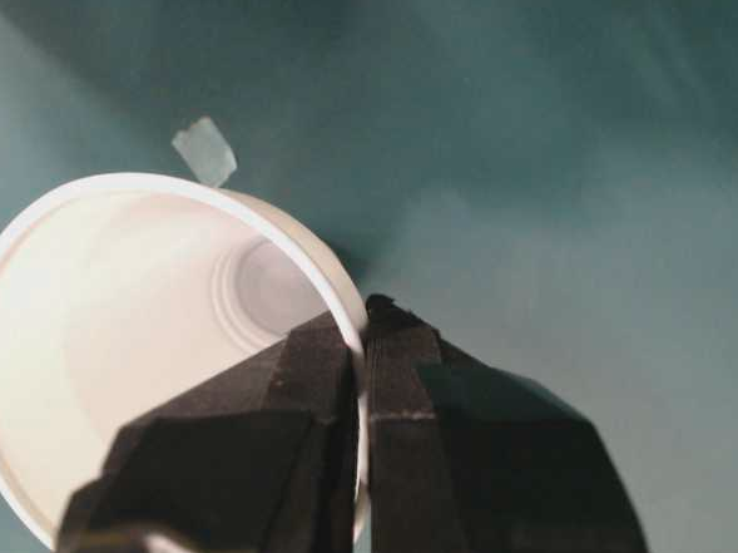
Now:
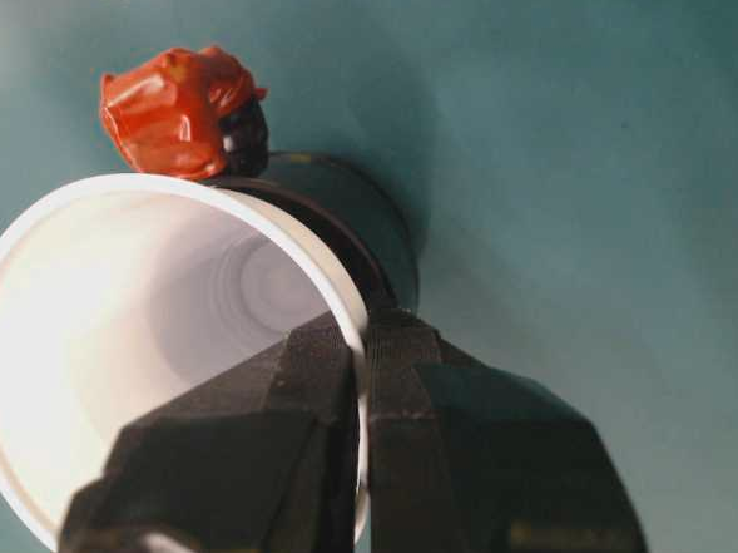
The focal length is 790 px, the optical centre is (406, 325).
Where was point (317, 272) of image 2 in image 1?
moved
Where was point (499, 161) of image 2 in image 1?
out of view
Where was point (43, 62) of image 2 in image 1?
out of view
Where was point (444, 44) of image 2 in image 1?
out of view
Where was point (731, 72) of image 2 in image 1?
out of view
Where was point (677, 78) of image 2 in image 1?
out of view
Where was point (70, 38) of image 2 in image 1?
out of view
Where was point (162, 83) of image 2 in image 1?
out of view
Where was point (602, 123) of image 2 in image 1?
out of view
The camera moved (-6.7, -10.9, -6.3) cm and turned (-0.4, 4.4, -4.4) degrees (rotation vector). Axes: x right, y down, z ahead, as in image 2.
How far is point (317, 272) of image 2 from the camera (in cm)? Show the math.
Match in image 1: it moved, so can't triangulate
Depth by eye ≈ 10.9 cm
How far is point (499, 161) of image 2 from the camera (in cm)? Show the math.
Match in image 1: out of view, so can't triangulate
Depth by eye ≈ 21.9 cm
